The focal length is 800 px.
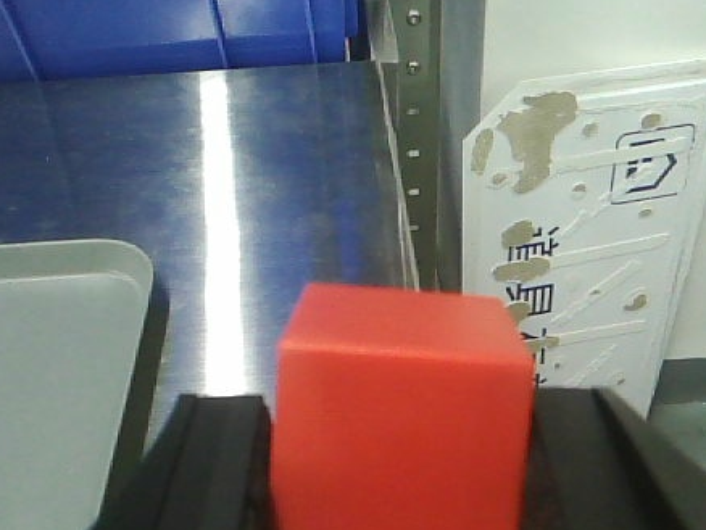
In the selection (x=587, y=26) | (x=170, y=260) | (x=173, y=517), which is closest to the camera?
(x=173, y=517)

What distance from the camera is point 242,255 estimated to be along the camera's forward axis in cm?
42.0

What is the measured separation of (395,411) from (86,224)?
382 millimetres

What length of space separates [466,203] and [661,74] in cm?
25.0

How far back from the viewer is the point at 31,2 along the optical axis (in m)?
0.545

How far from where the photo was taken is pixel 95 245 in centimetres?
40.1

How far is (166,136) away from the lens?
0.510 m

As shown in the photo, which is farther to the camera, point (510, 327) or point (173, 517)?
point (510, 327)

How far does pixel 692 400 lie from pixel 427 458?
128.5 cm

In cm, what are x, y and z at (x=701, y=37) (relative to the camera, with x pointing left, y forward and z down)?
(-36.5, 81.3, -23.8)

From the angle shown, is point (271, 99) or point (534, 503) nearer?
point (534, 503)

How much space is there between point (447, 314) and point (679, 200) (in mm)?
917

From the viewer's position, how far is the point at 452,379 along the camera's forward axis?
0.322 ft

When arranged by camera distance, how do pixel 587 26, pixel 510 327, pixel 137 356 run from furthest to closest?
1. pixel 587 26
2. pixel 137 356
3. pixel 510 327

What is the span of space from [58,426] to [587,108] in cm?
66.9

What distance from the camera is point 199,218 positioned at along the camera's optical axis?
1.462ft

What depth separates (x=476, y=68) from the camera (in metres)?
0.822

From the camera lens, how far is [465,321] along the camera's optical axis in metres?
0.113

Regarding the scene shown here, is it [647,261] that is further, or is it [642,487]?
[647,261]

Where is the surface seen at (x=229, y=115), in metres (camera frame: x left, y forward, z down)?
(0.080, 0.522, -0.098)

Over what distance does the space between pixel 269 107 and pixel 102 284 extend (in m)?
0.183

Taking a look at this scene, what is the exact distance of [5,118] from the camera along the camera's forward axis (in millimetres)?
540

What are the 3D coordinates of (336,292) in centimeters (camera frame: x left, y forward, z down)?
(0.2, 12.2, 0.4)
